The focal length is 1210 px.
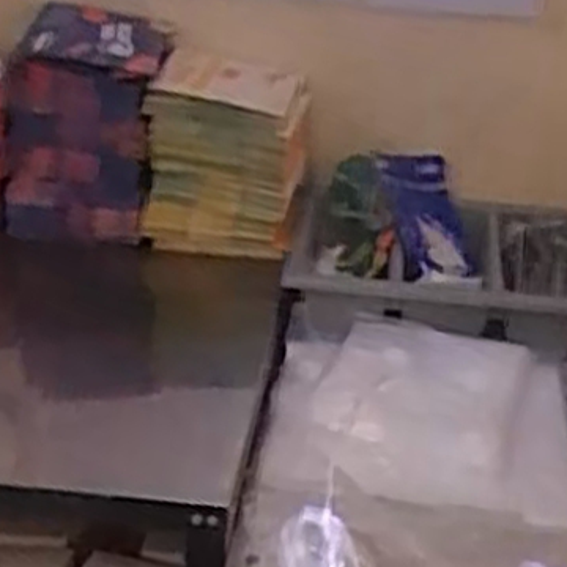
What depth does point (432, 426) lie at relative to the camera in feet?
4.057

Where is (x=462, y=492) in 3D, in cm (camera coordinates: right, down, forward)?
(17.5, 20.4, 116.4)

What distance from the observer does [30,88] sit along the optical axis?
4.950ft

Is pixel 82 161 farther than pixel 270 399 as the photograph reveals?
Yes

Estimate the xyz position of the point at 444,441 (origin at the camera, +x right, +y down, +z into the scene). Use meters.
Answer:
(0.165, 0.162, 1.221)

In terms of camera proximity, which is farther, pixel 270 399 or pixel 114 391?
pixel 114 391

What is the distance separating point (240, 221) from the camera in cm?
147.2

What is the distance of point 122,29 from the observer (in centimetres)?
151.4

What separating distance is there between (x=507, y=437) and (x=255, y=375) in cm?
38.6

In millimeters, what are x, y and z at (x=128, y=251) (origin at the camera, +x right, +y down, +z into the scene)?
(-201, -42, 1579)

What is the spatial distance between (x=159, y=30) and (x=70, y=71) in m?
0.131

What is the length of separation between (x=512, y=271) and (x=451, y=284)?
230 millimetres

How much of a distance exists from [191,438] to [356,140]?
521 mm

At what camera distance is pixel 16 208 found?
147.0cm

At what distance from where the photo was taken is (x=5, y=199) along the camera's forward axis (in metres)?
1.460

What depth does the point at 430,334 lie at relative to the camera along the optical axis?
1.380 meters

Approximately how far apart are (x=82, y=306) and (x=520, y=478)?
66.5cm

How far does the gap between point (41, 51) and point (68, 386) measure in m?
0.432

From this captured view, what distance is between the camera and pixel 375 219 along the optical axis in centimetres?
151.6

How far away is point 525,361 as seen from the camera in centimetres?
134.8
